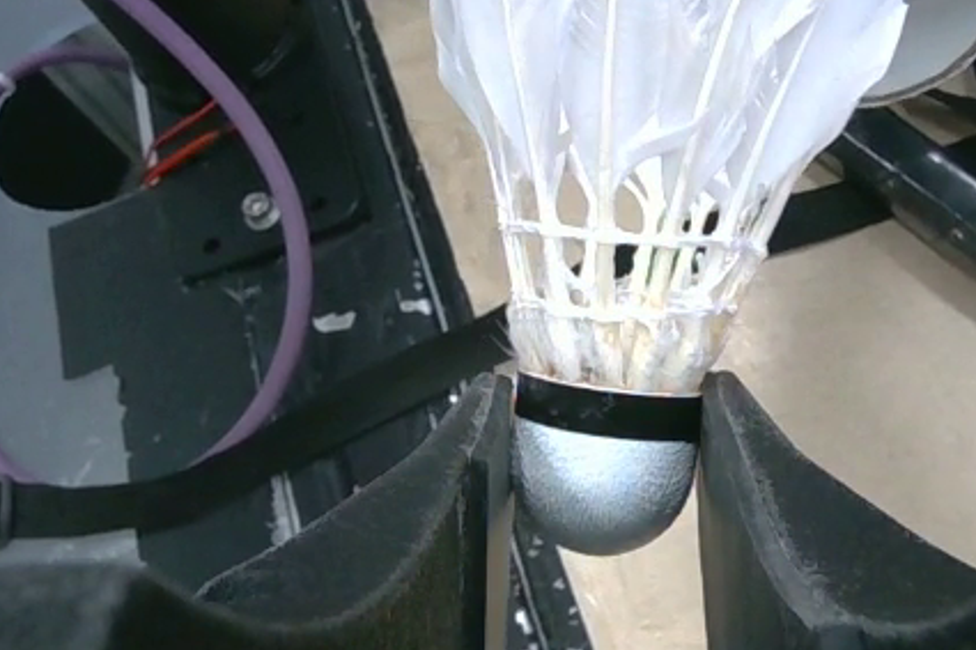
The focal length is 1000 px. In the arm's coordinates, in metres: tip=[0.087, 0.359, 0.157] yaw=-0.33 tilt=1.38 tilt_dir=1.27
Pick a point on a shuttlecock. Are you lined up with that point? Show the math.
Shuttlecock: pixel (662, 42)
Where the gripper would land if lowered vertically: (607, 391)
Error right in the picture ≈ 0.014 m
Error up in the picture ≈ 0.024 m
Picture right, in the arm's axes = (cos(yaw), sin(yaw)) = (cos(-0.33), sin(-0.33)) = (0.946, -0.324)
Picture up, in the arm's axes = (-sin(yaw), cos(yaw)) = (0.324, 0.946)
Move = error right · picture right + error up · picture up = 0.014 · (0.946, -0.324) + 0.024 · (0.324, 0.946) = (0.021, 0.018) m
Target = tip + move = (0.087, 0.359) + (0.021, 0.018) = (0.108, 0.377) m
Length of the move = √(0.021² + 0.018²) = 0.028 m
Lined up (within 0.02 m)? 0.028 ≥ 0.02, so no
